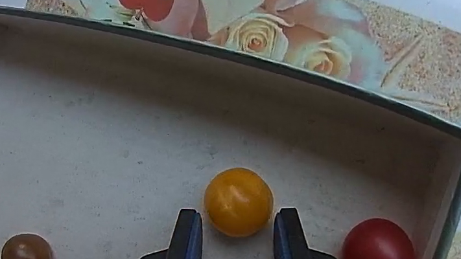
### The orange-yellow tomato located at column 237, row 202: how wide?
0.9 inches

### distance camera the orange-yellow tomato located at column 237, row 202
[a] 4.7 inches
[b] 2.3 inches
a

### Range to the dark red tomato located at column 377, row 255?
[a] 2.5 inches
[b] 6.8 inches
[c] 4.1 inches
c

